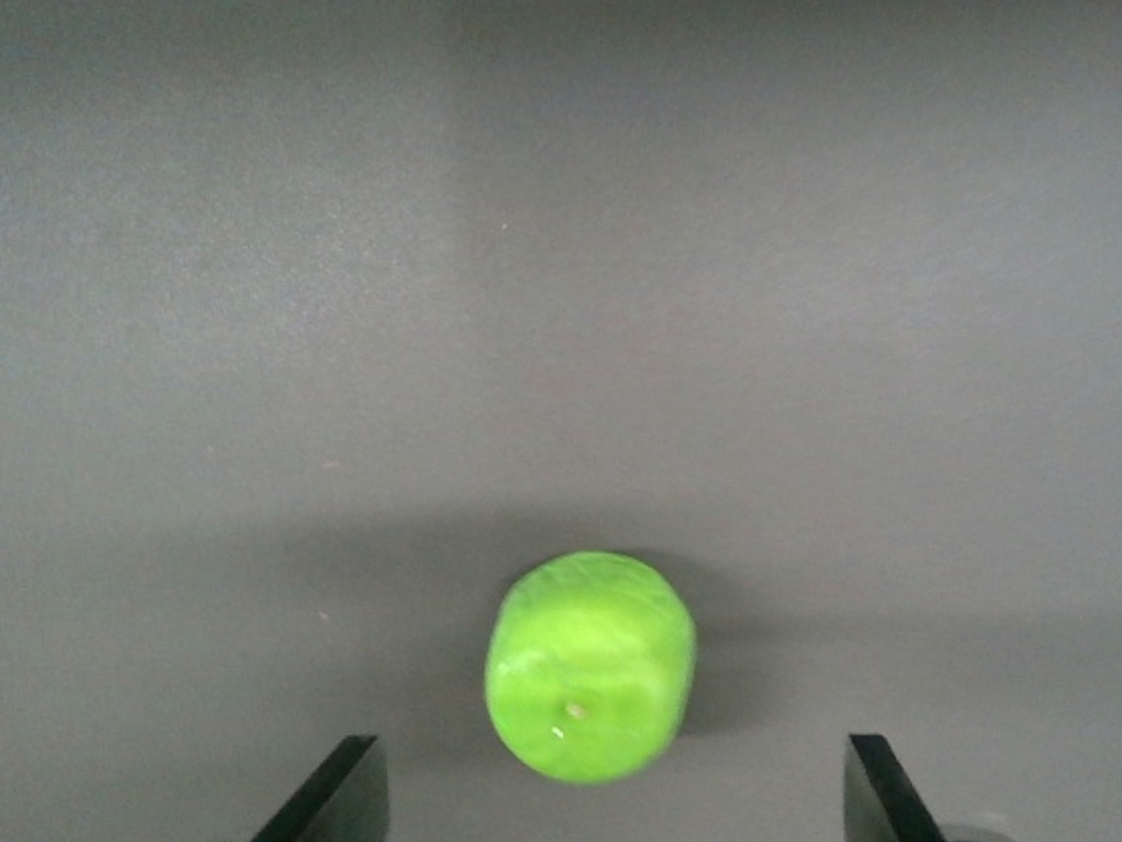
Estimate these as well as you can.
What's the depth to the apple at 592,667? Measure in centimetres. Depth: 23.0 centimetres.
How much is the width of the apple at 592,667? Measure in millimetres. Looks like 65 millimetres.
